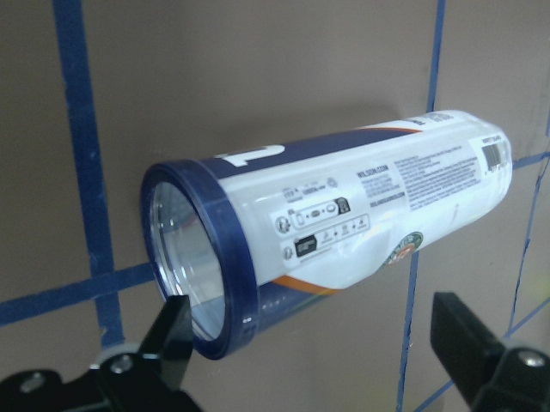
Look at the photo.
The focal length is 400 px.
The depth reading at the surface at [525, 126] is 41.2 cm.
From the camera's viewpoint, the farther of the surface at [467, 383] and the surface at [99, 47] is the surface at [99, 47].
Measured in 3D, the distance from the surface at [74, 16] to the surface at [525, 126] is 42.0 cm.
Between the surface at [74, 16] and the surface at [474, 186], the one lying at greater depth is the surface at [474, 186].
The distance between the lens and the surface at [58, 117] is 15.1 cm.
